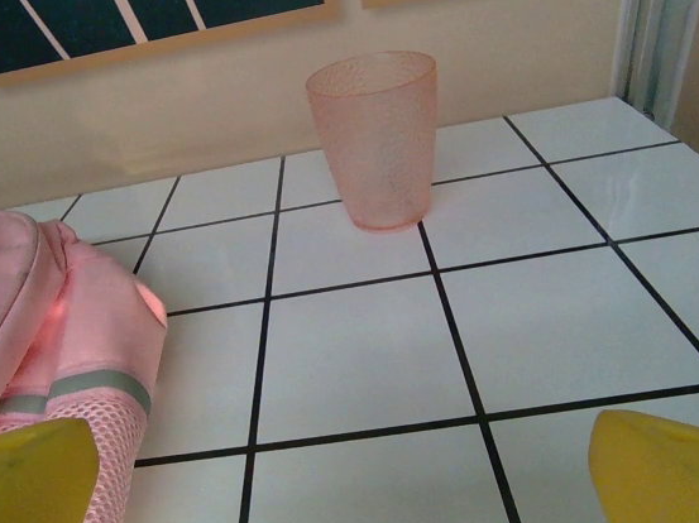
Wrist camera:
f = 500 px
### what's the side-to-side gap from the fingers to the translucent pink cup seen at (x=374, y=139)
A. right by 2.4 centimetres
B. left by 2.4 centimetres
A.

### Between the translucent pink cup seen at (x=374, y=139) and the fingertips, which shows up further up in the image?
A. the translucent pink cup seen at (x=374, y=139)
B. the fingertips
A.

